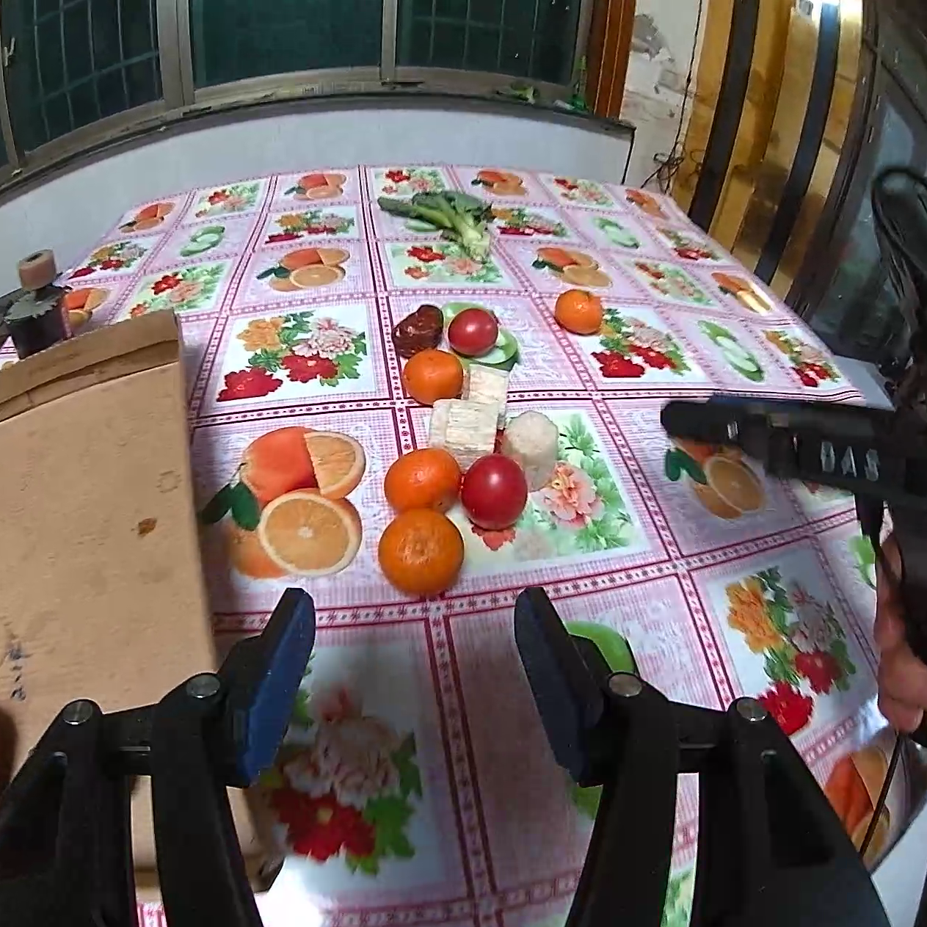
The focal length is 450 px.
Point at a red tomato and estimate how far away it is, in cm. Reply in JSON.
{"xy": [493, 490], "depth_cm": 18.6}
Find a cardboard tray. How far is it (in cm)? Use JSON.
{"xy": [53, 508], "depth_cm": 18.9}
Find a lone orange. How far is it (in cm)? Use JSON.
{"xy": [579, 313], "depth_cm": 29.2}
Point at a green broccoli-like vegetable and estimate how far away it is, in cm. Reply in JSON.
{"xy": [450, 218], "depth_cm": 39.4}
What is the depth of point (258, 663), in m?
0.08
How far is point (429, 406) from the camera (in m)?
0.25
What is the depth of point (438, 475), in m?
0.19
